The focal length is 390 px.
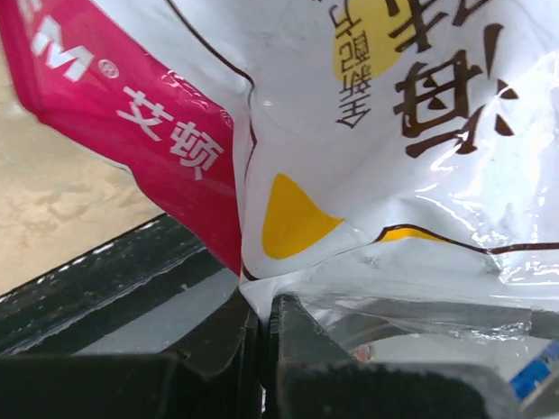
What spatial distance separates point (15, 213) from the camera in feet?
0.999

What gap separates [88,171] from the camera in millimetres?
318

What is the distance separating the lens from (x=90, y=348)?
0.422m

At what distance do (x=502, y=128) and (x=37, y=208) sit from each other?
1.101 feet

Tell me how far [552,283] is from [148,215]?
34.2cm

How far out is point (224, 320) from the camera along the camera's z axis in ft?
0.306

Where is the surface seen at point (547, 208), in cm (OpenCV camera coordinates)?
(5.8, 0.0, 8.1)

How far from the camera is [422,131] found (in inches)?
3.27

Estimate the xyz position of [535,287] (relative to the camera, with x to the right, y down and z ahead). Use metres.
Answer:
(0.061, 0.019, 0.090)

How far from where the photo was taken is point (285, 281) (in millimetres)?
108

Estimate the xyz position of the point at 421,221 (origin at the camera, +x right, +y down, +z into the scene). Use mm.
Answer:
(32, 3, 86)

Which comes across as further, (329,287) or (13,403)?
(329,287)

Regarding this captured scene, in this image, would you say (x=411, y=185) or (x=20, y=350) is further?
(x=20, y=350)

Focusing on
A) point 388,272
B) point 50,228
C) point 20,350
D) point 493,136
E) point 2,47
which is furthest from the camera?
point 20,350

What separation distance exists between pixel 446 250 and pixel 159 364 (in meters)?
0.076

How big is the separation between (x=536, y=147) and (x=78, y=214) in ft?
1.122

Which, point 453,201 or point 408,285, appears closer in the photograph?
point 453,201

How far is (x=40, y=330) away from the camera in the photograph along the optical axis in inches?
14.81

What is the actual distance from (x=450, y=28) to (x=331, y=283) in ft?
0.224

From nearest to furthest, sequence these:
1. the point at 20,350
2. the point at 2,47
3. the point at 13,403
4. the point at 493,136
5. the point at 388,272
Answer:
the point at 13,403 → the point at 493,136 → the point at 388,272 → the point at 2,47 → the point at 20,350

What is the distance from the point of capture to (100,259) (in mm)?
368

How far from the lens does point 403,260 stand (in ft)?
0.315
